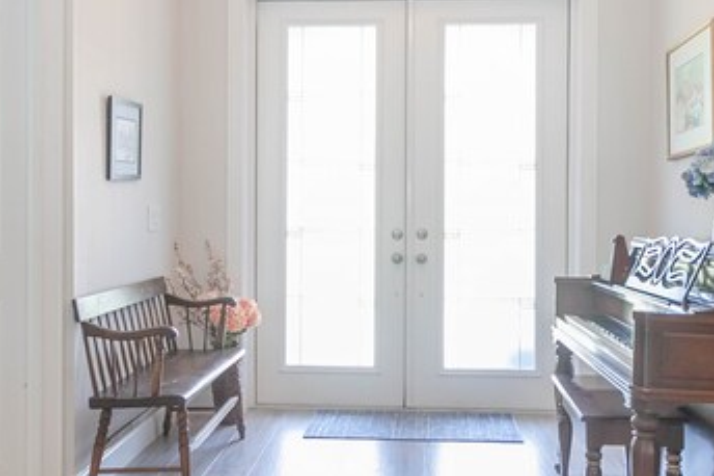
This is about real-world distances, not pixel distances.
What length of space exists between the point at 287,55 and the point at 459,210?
4.24 ft

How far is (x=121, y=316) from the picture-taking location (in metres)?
3.25

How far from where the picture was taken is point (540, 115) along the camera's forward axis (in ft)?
13.8

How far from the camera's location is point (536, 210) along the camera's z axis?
4263mm

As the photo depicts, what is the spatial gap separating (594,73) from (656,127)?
0.42m

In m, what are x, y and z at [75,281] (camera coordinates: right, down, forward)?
(-1.04, 0.16, 2.83)

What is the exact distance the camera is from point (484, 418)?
165 inches

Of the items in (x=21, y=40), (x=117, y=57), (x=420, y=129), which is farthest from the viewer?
(x=420, y=129)

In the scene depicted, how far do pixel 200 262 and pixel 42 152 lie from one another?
5.12ft

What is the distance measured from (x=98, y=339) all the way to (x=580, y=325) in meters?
1.84

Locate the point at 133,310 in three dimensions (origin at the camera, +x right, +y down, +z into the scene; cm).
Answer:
(-98, 32, 338)

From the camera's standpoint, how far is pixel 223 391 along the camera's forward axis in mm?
3842

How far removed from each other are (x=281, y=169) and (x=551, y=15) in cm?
170

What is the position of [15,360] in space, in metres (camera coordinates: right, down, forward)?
(-1.22, 0.44, 2.74)

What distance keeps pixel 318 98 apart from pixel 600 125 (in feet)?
4.96

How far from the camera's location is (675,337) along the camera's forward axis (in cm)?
215

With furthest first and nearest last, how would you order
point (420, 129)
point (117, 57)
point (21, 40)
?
point (420, 129) > point (117, 57) > point (21, 40)

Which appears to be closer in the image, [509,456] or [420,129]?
[509,456]

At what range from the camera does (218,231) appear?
4164 millimetres

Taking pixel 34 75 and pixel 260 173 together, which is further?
pixel 260 173

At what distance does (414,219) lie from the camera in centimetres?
428

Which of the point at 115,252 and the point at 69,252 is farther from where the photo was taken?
the point at 115,252

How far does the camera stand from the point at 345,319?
4.35 metres
